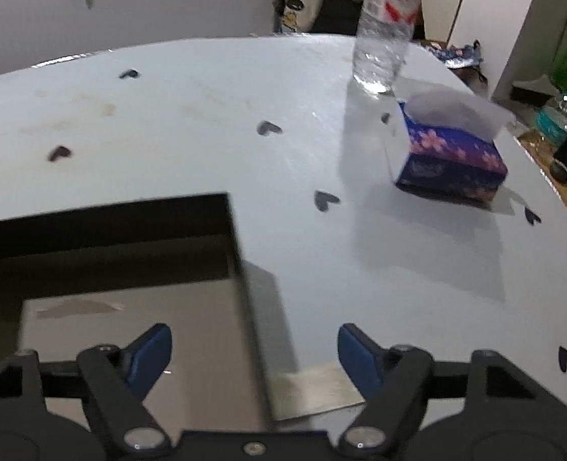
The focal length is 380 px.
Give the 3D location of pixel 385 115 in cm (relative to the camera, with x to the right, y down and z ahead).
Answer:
(13.0, -14.4, 44.9)

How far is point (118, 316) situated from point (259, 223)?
0.458 ft

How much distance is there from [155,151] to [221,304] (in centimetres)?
18.7

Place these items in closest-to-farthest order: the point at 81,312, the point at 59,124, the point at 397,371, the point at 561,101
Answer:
the point at 397,371 → the point at 81,312 → the point at 59,124 → the point at 561,101

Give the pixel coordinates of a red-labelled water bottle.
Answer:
(389,12)

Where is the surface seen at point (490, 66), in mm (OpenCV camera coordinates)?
(976, -763, 1449)

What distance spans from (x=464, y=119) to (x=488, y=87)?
1514mm

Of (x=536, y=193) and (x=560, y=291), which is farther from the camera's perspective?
(x=536, y=193)

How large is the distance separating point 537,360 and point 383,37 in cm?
40.1

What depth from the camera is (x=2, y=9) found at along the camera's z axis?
0.742 m

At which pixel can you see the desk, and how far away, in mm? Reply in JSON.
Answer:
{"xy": [199, 129], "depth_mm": 392}

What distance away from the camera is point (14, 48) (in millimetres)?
851

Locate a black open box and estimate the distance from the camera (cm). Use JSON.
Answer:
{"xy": [98, 225], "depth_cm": 23.7}

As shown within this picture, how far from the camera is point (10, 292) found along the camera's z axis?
0.801ft

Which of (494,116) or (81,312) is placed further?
(494,116)

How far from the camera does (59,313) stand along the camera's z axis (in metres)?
0.243

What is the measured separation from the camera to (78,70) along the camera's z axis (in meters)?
0.457

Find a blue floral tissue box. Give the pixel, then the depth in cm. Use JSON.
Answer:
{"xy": [450, 162], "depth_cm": 33.3}

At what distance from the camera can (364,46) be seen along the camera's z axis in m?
0.451

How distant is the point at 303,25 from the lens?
40.05 inches

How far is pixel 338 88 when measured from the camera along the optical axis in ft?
1.556
